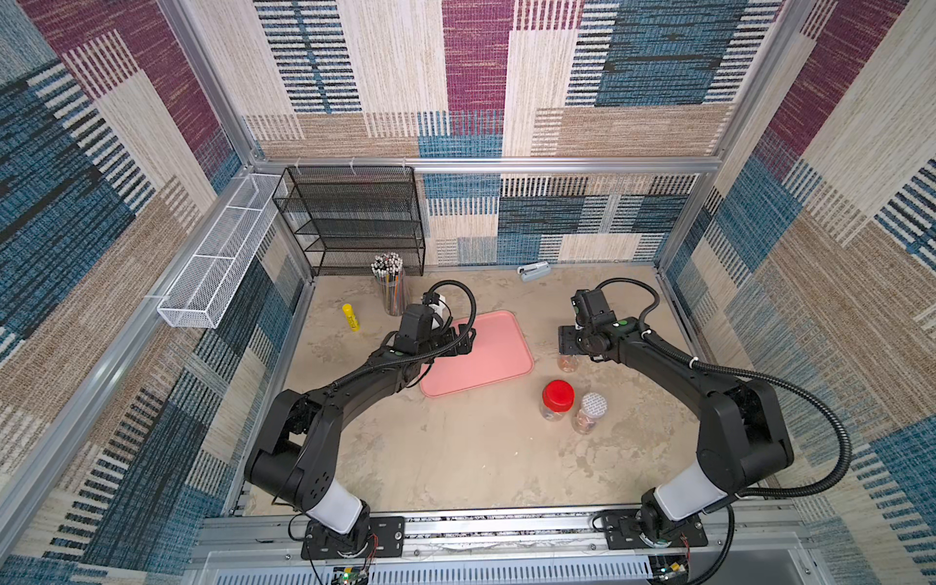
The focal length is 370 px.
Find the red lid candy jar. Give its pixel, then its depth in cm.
(556, 401), 82.5 cm
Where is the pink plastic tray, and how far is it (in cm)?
(500, 341), 104.2 cm
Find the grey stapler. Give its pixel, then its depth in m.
(535, 272), 1.189 m
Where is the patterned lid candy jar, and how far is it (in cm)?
(594, 405), 80.5 cm
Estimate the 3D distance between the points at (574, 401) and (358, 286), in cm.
75.1
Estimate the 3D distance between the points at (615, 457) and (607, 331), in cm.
37.6
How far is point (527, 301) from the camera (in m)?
1.147
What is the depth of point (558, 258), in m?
1.266
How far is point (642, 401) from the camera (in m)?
0.935
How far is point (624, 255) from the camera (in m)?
1.248
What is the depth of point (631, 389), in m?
0.958
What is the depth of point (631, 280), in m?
0.829
